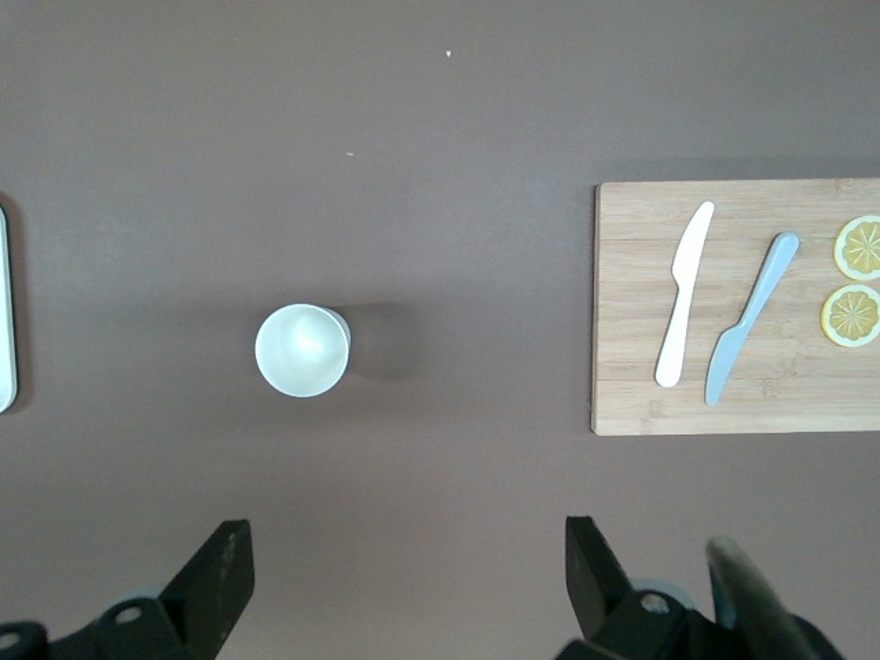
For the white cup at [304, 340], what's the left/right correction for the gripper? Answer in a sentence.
In the left-right direction, the white cup at [304, 340] is displaced from the claw by 12.0 cm left.

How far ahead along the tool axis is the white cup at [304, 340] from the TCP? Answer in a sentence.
Only counting the approach direction, the white cup at [304, 340] is forward of the fingertip plane by 35.5 cm.

